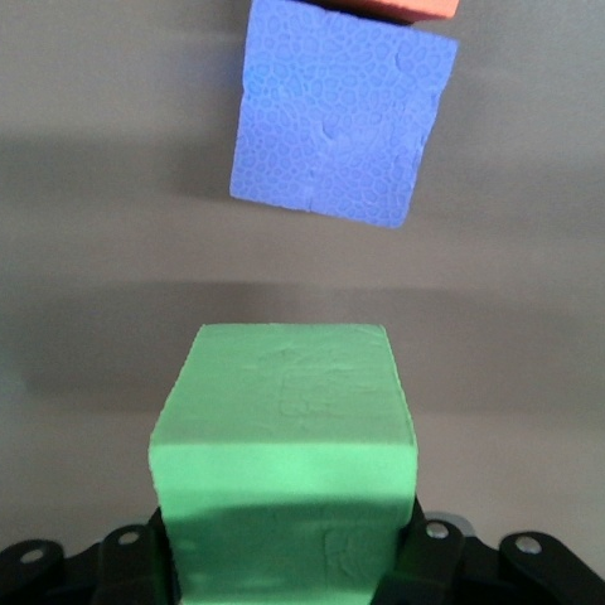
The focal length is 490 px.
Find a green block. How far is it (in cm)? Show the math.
Position in the image: (284, 450)
Edge pixels: (150, 464), (416, 464)
Span in pixels = 416 - 150 = 266 px
Actual span ≈ 5.6 cm
Distance = focal length * actual span / span in pixels = 490 * 5.6 / 266 = 10.3 cm
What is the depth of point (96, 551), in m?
0.114
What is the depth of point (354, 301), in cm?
24.0
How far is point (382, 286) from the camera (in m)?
0.236
